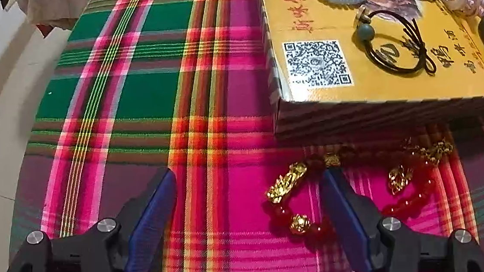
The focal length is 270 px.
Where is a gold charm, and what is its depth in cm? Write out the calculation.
Location: (283, 186)
Edge pixels: (270, 202), (302, 162)
Size in pixels = sqrt((302 - 270)**2 + (202 - 162)**2) = 51 px
Physical size ~ 2.4 cm
Depth = focal length * physical size / size in pixels = 270 * 2.4 / 51 = 12.7 cm
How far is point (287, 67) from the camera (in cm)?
16.0
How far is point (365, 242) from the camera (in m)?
0.068
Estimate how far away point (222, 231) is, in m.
0.109
